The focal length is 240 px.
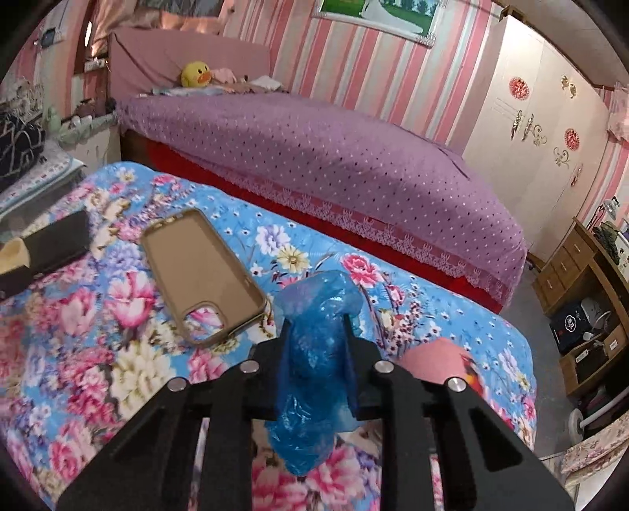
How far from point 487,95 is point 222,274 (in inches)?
88.70

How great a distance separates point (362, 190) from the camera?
0.740m

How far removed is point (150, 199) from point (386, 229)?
2.295 feet

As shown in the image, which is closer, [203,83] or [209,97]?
[209,97]

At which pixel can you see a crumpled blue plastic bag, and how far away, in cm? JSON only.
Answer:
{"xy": [314, 365], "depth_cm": 9.4}

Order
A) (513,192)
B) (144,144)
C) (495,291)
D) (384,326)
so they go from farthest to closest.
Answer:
1. (513,192)
2. (144,144)
3. (495,291)
4. (384,326)

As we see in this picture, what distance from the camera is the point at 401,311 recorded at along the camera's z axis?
0.704 feet

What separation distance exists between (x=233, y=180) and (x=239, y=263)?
76.7 cm

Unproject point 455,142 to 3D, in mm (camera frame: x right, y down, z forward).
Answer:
(1384, -1142, 1912)

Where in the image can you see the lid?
(14,252)

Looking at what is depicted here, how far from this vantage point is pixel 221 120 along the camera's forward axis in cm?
76.0

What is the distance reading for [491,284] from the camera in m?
0.733

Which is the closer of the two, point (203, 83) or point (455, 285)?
point (455, 285)

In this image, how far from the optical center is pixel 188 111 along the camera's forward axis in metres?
0.794

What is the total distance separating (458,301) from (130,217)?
0.396 m

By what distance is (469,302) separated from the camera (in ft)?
0.818

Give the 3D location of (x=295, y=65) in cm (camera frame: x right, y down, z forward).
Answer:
(-22.1, -216.2, 207.2)

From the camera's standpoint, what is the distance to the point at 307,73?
6.918 feet

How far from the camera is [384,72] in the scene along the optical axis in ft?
6.185
